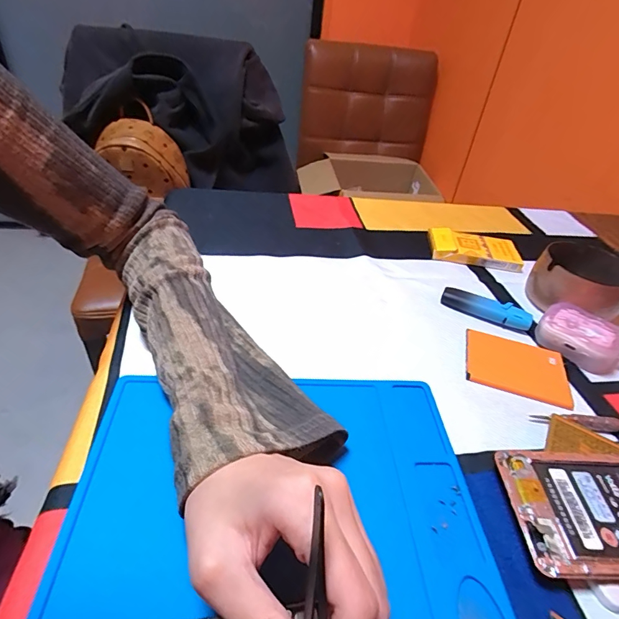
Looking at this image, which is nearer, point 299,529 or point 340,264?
point 299,529

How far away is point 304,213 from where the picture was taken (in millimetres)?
543

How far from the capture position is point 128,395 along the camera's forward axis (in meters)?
0.285

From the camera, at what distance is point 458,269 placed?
0.469m

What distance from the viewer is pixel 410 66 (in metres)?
1.203

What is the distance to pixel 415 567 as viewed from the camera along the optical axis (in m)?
0.221

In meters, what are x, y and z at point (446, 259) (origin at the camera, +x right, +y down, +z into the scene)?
(0.159, -0.058, 0.478)

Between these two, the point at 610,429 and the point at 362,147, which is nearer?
the point at 610,429

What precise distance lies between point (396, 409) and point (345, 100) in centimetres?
118.6

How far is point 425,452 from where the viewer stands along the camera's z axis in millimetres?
272

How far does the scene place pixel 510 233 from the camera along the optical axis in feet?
1.840

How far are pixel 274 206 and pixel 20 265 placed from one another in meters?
1.548

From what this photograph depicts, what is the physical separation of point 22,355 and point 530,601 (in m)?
1.629

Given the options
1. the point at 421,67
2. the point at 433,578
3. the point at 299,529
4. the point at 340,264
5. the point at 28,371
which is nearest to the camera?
the point at 299,529

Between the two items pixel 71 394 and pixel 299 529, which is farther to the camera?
pixel 71 394

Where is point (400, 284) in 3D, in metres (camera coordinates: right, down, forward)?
(0.095, -0.026, 0.429)

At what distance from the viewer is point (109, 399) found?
27.9cm

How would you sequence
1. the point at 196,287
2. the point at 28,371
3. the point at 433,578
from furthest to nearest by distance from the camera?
the point at 28,371
the point at 196,287
the point at 433,578

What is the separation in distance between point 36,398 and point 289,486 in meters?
1.508

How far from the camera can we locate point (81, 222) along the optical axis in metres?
0.300

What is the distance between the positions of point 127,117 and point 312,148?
2.084ft

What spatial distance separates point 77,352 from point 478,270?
1.466 metres

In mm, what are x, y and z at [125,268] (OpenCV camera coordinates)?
(-147, -32, 329)
